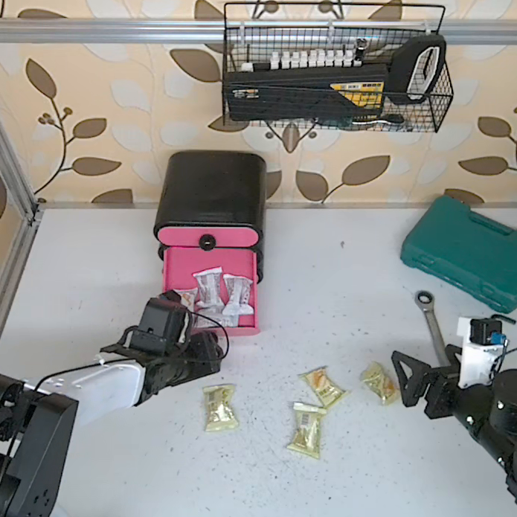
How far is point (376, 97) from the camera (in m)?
0.849
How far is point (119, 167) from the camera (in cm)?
118.5
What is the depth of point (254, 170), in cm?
108.1
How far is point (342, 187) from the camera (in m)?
1.228
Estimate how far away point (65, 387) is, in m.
0.539
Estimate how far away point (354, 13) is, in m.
0.922
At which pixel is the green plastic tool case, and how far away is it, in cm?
(497, 261), 109.2 cm
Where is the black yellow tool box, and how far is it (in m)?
(332, 91), 0.840 m
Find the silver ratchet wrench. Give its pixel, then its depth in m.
(424, 299), 1.064 m
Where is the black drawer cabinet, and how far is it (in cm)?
(219, 198), 101.3 cm
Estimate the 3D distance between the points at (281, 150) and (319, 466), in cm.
62.9
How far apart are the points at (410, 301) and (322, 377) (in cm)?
25.6
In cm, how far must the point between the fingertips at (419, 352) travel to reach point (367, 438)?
18.8
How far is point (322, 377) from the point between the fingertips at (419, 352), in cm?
19.8
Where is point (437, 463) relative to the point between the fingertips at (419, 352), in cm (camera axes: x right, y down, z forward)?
4.7, 18.5, 6.1
